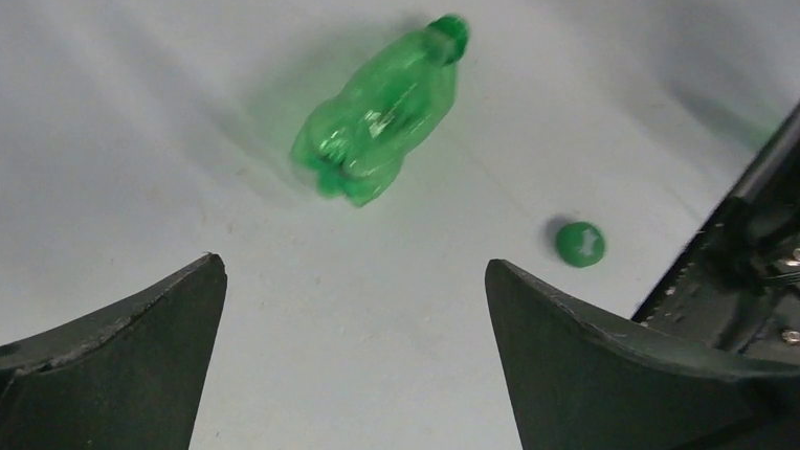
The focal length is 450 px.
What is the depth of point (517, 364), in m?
0.120
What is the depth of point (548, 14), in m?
0.352
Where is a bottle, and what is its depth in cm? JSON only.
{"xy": [363, 129], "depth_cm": 23.7}
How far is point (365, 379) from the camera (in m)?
0.263
